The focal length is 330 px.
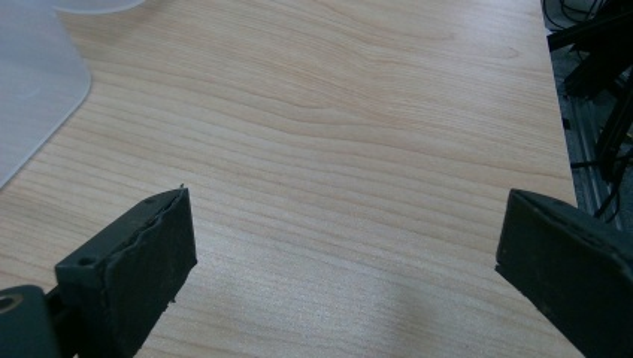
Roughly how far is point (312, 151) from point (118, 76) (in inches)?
4.62

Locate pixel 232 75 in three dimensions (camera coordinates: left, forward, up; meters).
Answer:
(0.049, 0.188, 0.060)

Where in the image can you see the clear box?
(33, 82)

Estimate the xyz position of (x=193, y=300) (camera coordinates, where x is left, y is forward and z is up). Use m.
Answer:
(0.047, 0.124, -0.047)

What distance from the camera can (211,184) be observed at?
0.15m

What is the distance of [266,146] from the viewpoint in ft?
0.54

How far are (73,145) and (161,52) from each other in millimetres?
74

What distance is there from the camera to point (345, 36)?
0.22 m

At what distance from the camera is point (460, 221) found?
0.15 meters

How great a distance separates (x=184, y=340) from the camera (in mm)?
116

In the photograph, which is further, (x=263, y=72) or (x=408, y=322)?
(x=263, y=72)

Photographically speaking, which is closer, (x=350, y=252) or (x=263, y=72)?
(x=350, y=252)

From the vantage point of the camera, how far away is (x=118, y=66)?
7.23 inches

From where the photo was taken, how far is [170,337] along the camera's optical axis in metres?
0.12

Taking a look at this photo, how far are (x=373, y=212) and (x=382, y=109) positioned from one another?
0.07 meters

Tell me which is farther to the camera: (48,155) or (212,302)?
(48,155)

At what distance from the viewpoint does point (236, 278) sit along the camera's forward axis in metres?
0.13

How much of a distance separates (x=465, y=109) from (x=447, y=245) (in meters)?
0.09
